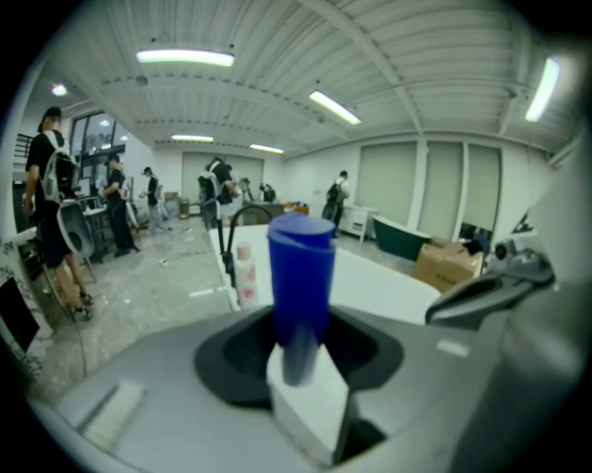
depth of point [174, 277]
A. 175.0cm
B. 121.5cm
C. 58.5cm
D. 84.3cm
B

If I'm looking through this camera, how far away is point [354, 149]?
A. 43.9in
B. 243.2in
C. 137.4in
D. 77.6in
C

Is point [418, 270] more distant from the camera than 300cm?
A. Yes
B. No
B

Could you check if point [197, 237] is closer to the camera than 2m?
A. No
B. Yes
A

